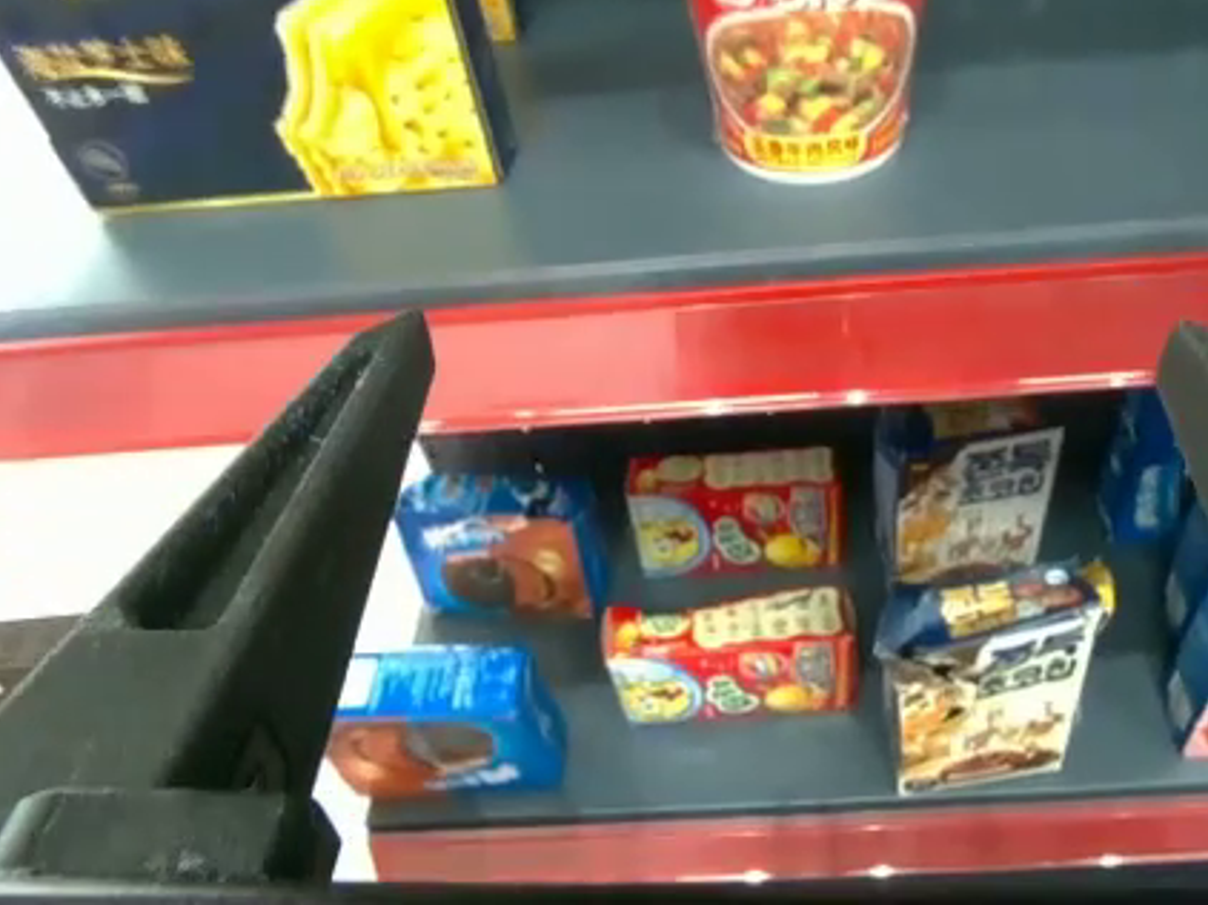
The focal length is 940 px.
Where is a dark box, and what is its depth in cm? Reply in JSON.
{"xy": [236, 41], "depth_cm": 30.0}
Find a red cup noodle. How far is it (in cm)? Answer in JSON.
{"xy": [802, 15], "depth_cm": 27.6}
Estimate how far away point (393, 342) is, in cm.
11.5
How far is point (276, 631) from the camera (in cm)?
8.2
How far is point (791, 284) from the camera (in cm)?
28.6
